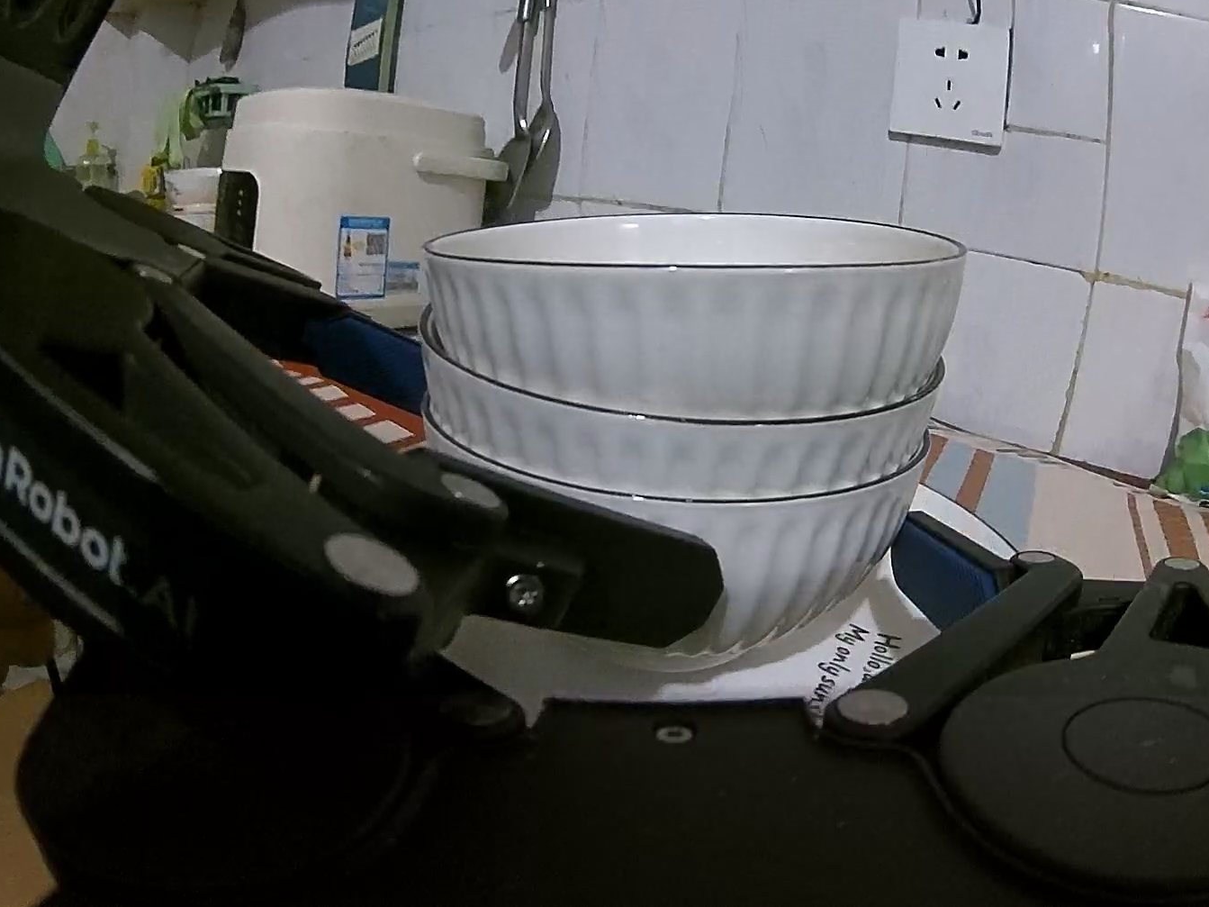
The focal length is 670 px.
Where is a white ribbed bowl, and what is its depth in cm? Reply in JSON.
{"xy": [705, 317], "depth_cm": 9.1}
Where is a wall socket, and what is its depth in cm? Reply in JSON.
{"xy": [950, 81], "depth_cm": 43.0}
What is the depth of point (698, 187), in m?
0.562
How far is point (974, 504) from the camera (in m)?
0.329
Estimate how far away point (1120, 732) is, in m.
0.044
